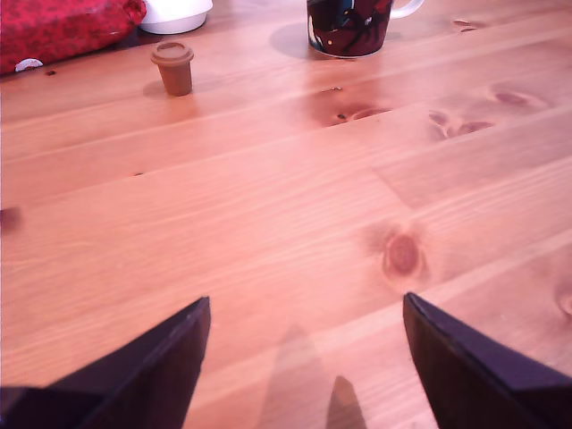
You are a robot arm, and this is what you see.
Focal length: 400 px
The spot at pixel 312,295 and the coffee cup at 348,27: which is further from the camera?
coffee cup at 348,27
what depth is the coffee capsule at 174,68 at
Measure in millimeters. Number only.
287
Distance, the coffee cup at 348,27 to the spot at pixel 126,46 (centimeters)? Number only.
20
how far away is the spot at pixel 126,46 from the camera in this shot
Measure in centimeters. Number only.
37
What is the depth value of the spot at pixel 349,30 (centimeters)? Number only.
34
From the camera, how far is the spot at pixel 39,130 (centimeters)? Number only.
28
